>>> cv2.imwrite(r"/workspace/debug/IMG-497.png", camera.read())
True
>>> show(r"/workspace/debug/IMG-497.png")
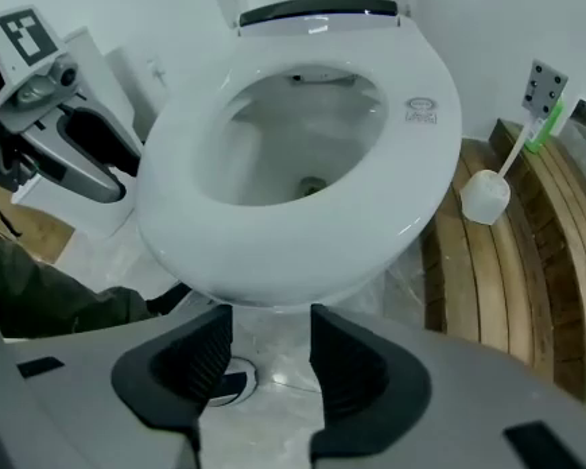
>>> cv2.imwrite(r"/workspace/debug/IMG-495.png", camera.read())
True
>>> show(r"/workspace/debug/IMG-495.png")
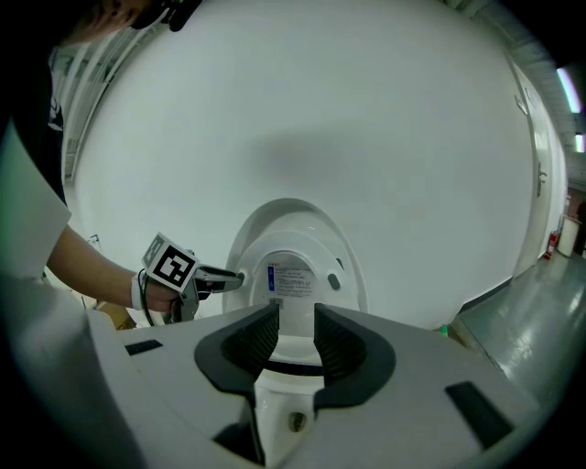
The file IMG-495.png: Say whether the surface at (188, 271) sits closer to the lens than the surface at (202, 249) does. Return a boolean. True
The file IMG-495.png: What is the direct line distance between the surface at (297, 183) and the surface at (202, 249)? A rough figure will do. Roughly 43 centimetres.
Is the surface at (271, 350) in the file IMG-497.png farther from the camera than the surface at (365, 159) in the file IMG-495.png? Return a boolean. True
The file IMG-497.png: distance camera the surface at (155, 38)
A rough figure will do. Roughly 43 centimetres.
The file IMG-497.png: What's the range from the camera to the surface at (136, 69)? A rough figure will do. Roughly 53 centimetres.
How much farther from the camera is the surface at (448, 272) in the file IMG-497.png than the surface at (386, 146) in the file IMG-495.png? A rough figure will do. 10 centimetres.
